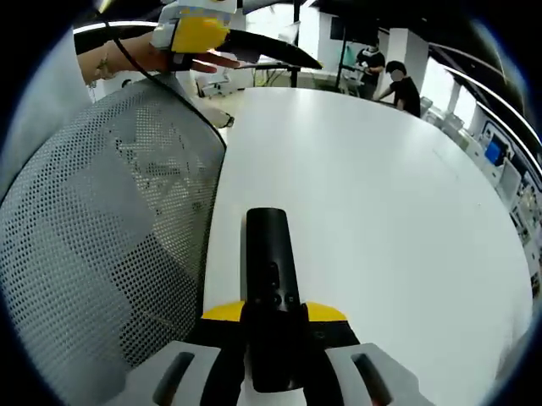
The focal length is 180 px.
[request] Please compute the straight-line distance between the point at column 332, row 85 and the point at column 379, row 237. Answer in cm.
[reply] The distance is about 218.8 centimetres.
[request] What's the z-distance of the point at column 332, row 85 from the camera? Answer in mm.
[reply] Estimated at 1589 millimetres.
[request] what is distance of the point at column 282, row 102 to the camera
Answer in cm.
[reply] Close to 43.4 centimetres.
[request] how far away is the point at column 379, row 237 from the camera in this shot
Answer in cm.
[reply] Approximately 16.3 centimetres.
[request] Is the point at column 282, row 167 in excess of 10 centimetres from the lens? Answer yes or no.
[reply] Yes
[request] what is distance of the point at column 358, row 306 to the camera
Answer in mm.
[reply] Depth: 120 millimetres.
